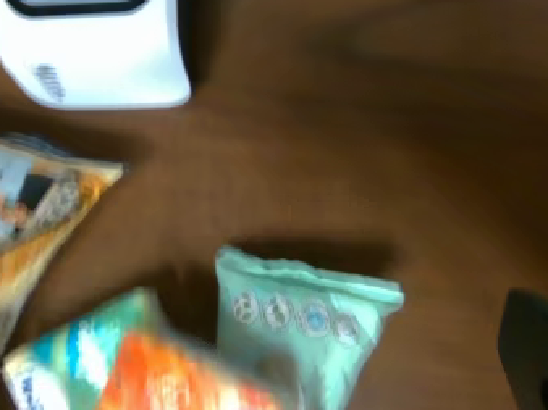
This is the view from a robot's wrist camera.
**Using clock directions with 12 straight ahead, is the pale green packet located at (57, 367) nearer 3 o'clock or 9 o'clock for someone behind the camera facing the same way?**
9 o'clock

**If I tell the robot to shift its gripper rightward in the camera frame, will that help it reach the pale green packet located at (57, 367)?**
No

